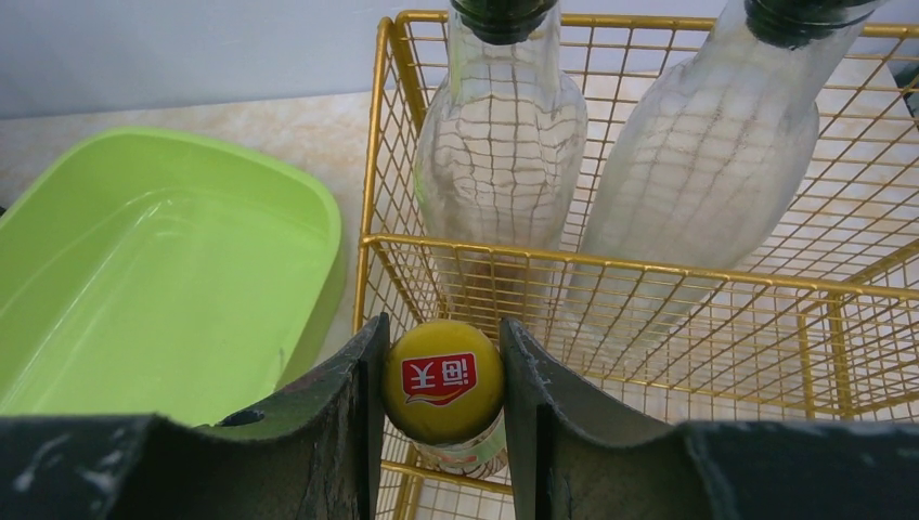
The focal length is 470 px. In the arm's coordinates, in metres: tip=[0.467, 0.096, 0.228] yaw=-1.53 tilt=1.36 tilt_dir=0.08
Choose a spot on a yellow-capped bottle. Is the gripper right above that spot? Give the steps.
Yellow-capped bottle: pixel (444, 368)
Going straight down, the gripper lands at: (492, 428)
Error right in the image ≈ 0.004 m
Error up in the image ≈ -0.020 m (measured in the arm's xy plane; from this camera angle, the point appears above the landing spot)
Image right, in the arm's axes = (cos(yaw), sin(yaw)) = (cos(-1.53), sin(-1.53)) = (0.041, -0.999)
Image up, in the arm's axes = (-sin(yaw), cos(yaw)) = (0.999, 0.041)
Move = error right · image right + error up · image up = 0.004 · (0.041, -0.999) + (-0.020) · (0.999, 0.041) = (-0.020, -0.005) m
Goal = tip + move = (0.467, 0.096) + (-0.020, -0.005) = (0.447, 0.091) m
Distance to move = √((-0.020)² + (-0.005)²) = 0.021 m
Lined up (within 0.02 m)? 0.021 ≥ 0.02, so no
